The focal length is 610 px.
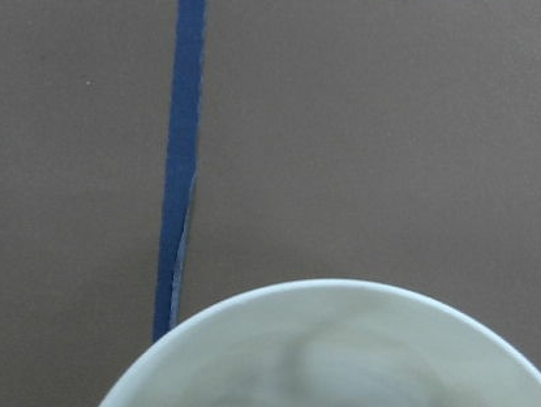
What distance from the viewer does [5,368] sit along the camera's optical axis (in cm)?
17.4

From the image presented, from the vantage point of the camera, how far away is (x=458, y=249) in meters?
0.188

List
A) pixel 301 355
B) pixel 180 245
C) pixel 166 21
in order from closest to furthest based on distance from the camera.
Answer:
pixel 301 355 → pixel 180 245 → pixel 166 21

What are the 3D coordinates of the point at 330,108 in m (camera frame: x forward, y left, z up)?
(0.199, -0.020, 0.031)

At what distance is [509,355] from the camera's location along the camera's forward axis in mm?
142

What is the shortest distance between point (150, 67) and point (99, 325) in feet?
0.279

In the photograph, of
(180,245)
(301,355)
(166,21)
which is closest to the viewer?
(301,355)

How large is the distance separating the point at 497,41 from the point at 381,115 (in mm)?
49

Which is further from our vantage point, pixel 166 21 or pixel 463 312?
pixel 166 21

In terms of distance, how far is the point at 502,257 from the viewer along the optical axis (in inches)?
7.39

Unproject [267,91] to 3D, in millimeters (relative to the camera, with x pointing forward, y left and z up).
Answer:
(200, 1, 37)

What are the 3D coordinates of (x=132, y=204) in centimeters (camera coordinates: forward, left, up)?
(18.8, 4.3, 0.0)

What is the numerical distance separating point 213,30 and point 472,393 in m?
0.138

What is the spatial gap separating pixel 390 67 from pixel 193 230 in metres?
0.085

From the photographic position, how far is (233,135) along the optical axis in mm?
196

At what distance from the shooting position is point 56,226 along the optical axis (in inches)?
7.30

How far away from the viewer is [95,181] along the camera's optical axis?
0.623 feet

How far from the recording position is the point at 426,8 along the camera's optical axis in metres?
0.211

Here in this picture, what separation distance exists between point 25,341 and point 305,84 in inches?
4.65

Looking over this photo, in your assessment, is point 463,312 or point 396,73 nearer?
point 463,312

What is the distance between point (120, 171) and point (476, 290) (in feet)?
0.381

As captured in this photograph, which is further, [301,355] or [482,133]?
[482,133]

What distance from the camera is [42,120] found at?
19.5 centimetres
